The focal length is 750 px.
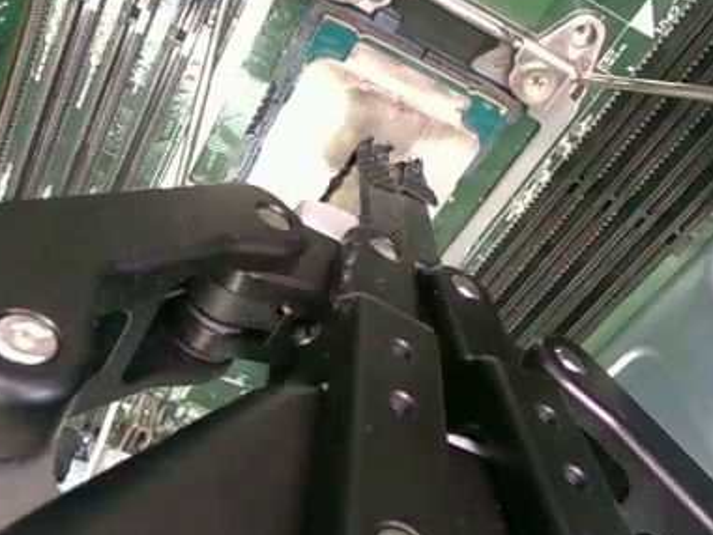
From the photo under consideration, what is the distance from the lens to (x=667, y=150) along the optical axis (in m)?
0.17

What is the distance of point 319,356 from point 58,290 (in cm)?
3.5

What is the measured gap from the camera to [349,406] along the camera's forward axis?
78mm

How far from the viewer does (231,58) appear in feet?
0.52

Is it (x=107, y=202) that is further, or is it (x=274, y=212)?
(x=274, y=212)

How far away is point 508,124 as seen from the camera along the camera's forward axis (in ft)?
0.54

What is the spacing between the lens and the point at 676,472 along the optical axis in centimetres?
10.6

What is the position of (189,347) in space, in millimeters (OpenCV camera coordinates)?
(-24, 12, 108)

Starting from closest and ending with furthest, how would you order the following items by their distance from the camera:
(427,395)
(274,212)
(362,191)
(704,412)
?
(427,395)
(274,212)
(362,191)
(704,412)

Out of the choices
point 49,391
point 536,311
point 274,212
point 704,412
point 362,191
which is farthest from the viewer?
point 536,311

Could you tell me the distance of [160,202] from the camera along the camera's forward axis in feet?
0.33

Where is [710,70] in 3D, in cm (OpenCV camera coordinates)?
(7.6, -4.3, 16.1)

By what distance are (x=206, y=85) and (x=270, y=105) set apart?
1.5 cm

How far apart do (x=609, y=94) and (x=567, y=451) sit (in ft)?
0.33

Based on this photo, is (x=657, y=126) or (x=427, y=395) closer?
(x=427, y=395)

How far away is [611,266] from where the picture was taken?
19.2 cm

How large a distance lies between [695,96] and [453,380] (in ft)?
0.22

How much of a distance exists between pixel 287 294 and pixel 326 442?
0.04 m

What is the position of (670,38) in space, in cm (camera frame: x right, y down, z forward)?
(6.6, -4.8, 15.7)

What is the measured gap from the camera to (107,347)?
9.4 cm

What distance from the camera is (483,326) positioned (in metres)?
0.12

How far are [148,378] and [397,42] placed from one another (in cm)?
8.9

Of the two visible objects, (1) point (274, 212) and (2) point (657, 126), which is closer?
(1) point (274, 212)
